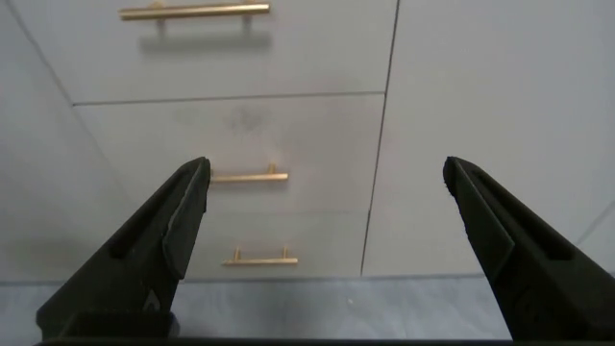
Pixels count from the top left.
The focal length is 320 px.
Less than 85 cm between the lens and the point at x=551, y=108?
yes

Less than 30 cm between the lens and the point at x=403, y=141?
no

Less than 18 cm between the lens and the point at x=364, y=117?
no

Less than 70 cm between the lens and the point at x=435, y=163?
yes

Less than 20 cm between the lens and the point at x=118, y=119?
no

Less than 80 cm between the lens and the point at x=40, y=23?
yes

